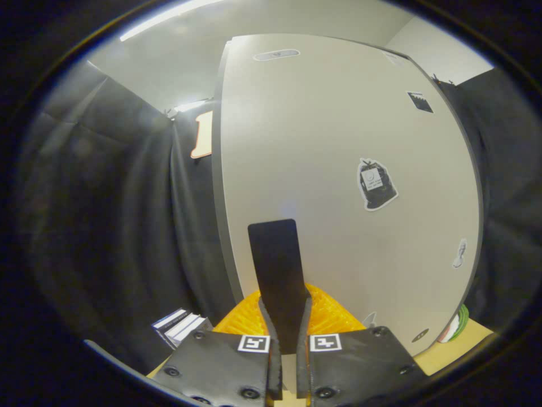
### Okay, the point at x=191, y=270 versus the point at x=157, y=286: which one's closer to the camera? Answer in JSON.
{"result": "point at x=157, y=286"}

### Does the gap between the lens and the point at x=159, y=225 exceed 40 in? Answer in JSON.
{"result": false}

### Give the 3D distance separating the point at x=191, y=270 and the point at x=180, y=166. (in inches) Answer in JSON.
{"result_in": 20.6}

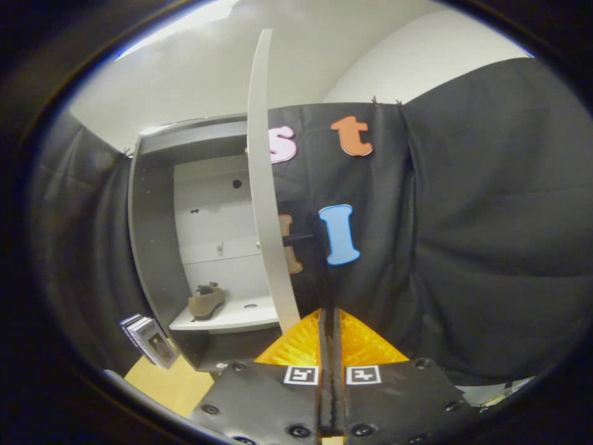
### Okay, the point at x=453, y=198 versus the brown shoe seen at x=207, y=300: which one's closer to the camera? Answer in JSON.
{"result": "brown shoe seen at x=207, y=300"}

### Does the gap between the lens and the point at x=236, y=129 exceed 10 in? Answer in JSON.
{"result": true}

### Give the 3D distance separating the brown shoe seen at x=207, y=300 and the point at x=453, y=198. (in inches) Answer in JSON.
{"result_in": 39.7}

